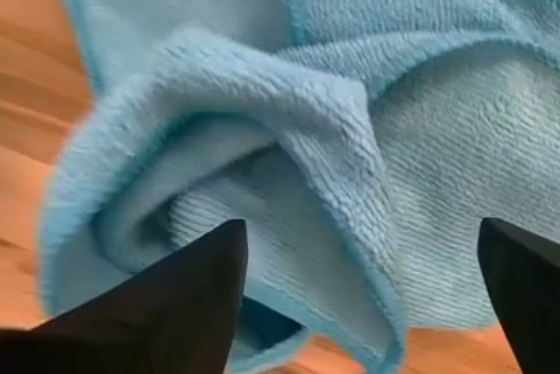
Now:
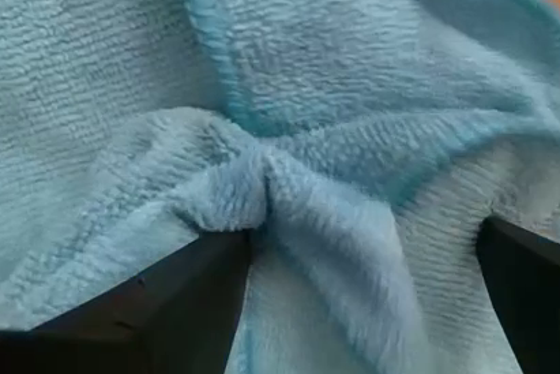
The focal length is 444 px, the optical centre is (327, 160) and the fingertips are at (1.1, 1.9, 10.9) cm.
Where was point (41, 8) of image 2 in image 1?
out of view
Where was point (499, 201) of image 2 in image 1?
[483, 108]
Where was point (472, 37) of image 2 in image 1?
out of view
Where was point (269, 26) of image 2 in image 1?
out of view
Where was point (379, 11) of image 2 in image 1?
out of view
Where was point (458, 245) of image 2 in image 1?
[446, 137]
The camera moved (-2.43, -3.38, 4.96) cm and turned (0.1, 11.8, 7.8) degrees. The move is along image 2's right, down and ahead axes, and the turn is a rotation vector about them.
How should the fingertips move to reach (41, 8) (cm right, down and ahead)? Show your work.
Same point in image 1: out of view, so can't triangulate
Depth ~ 9.7 cm
Right of the camera = (x - centre x) * depth / focal length = (41 - 327) * 9.7 / 444 = -6.2 cm
Down from the camera = (y - centre y) * depth / focal length = (8 - 160) * 9.7 / 444 = -3.3 cm
From the fingertips = (right, down, depth) - fingertips = (-6.2, -3.3, 9.7) - (1.1, 1.9, 10.9) = (-7.3, -5.2, -1.2) cm
Would the fingertips close on that exact spot? no
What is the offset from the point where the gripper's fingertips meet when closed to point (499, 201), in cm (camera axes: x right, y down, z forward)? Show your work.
Same point in image 1: (483, 108)
Lens distortion: small
Corrected for the turn = (483, 108) rotated by (-0.1, -11.8, -7.8) degrees = (378, 98)
Shift in x = 378 - 499 = -121 px
Pixels from centre = 378 - 327 = 51 px
Depth = (focal length * move right - pixels from centre * move ahead) / shift = (444 * (-2.43) - 51 * 4.96) / (-121) = (-1078.92 - 252.96) / (-121) = -1331.88 / (-121) = 11.0 cm
Right of the camera = (x - centre x) * depth / focal length = (499 - 327) * 11.0 / 444 = 4.3 cm
Down from the camera = (y - centre y) * depth / focal length = (201 - 160) * 11.0 / 444 = 1.0 cm
From the fingertips = (right, down, depth) - fingertips = (4.3, 1.0, 11.0) - (1.1, 1.9, 10.9) = (3.2, -0.9, 0.1) cm
Would the fingertips close on that exact spot? maybe
